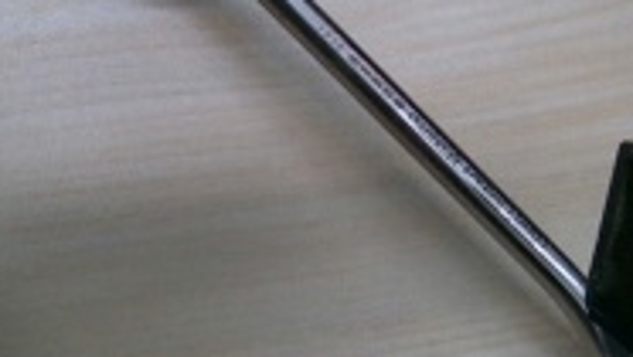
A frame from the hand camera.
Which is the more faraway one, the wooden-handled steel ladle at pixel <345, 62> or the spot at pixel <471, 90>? The spot at pixel <471, 90>.
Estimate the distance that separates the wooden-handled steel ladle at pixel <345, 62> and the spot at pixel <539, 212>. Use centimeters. 5.5 centimeters.
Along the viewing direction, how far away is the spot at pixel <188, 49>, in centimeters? 13.9 centimeters.
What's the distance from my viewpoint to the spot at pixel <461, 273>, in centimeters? 15.2 centimeters.
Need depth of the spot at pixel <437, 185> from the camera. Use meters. 0.153 meters.
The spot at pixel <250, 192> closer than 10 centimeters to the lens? No.
